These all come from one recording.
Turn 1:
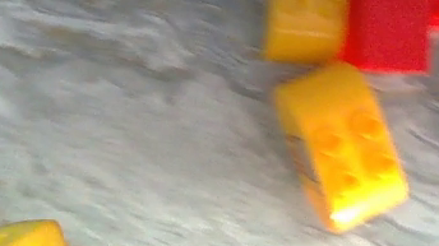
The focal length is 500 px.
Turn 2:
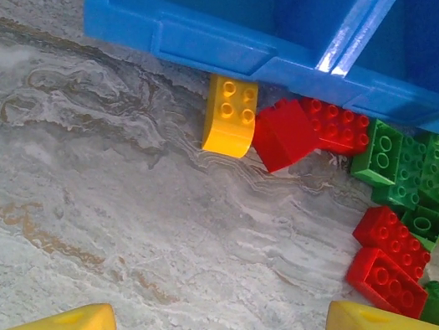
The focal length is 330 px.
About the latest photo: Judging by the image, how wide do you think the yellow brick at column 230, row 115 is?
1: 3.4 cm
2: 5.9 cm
1
